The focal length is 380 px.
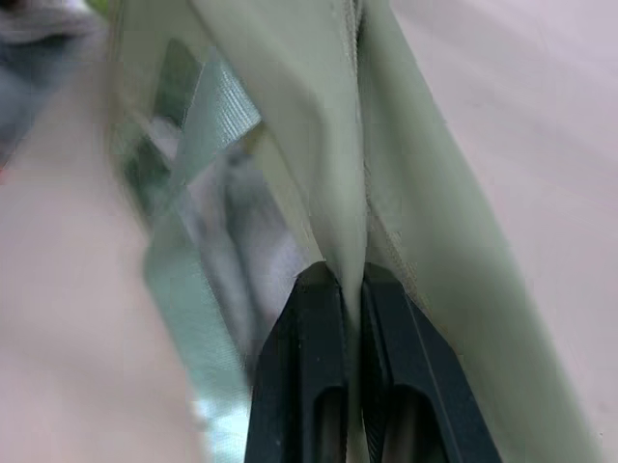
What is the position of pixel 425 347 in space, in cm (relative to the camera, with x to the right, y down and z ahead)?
(2.1, 2.0, 6.5)

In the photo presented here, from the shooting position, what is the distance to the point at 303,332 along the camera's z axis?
66 millimetres

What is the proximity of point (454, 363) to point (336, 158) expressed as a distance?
45mm

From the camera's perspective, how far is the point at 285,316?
0.236 feet

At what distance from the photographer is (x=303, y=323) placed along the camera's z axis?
6.7 cm

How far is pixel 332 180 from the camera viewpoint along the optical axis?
8.0 cm

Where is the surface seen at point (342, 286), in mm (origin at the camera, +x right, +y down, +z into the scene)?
(8, 12, 76)

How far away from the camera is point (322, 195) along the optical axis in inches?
3.16

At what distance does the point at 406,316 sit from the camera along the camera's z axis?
0.227ft

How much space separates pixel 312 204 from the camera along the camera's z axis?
8.3 centimetres

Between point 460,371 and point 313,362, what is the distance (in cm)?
2.5

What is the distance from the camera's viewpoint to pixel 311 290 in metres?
0.074
